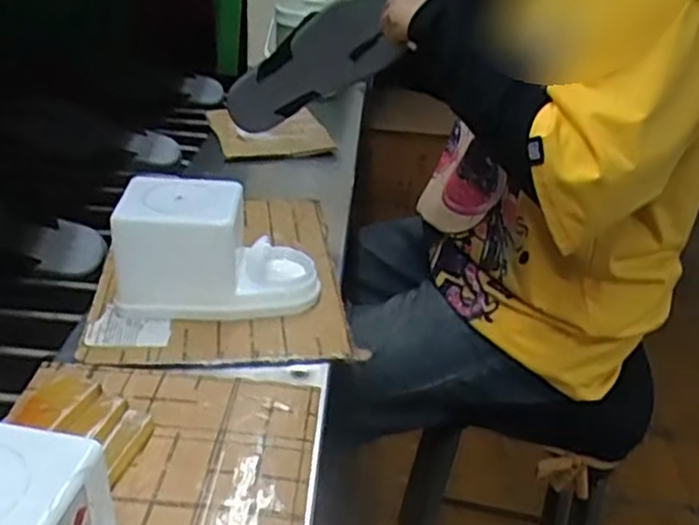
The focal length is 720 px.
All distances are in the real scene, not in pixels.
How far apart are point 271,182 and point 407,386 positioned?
41.6 cm

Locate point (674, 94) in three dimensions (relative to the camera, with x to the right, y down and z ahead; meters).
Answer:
(0.292, -0.151, 0.643)

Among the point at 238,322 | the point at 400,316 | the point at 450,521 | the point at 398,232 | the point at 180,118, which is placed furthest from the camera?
the point at 450,521

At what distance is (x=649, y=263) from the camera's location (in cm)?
85.5

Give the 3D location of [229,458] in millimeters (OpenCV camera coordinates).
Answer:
(-87, 142, 519)

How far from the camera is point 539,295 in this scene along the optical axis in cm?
82.7

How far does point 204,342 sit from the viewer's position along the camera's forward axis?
656 mm

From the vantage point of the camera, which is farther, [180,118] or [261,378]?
[180,118]

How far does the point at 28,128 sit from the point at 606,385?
91.8 cm

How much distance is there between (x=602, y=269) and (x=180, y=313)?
0.468 meters

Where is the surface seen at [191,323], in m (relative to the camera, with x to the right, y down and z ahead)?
(-0.150, 0.058, 0.678)

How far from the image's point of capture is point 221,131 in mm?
1140

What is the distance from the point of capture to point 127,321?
26.38 inches

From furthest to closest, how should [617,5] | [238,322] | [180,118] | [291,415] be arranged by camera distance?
[180,118] → [238,322] → [291,415] → [617,5]

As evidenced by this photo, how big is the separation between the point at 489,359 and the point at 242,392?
37.0 cm

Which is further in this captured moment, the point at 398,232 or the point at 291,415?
the point at 398,232

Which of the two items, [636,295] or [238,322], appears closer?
[238,322]

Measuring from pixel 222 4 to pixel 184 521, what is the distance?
1172 mm

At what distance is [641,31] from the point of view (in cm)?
62.8

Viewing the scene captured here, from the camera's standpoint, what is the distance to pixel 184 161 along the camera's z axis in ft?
3.740

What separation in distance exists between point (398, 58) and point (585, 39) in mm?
296

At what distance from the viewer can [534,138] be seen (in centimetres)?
63.0

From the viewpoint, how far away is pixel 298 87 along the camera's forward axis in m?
1.008
